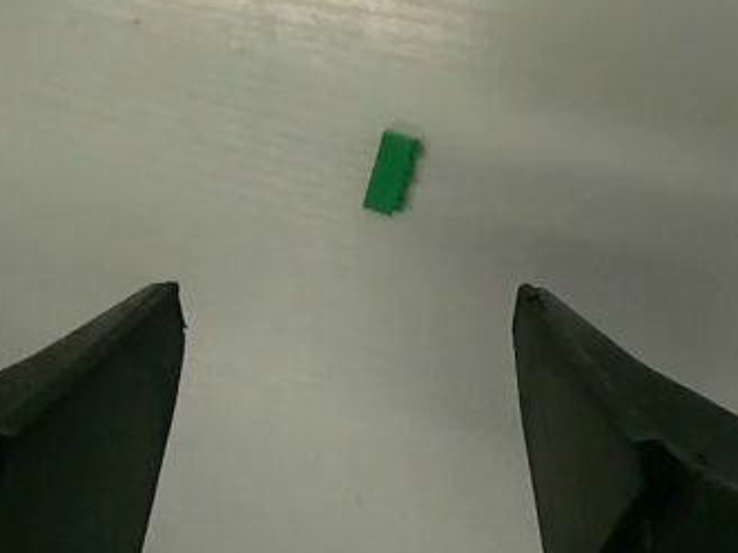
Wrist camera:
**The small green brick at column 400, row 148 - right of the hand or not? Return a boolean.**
True

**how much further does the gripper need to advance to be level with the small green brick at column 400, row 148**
Approximately 95 mm

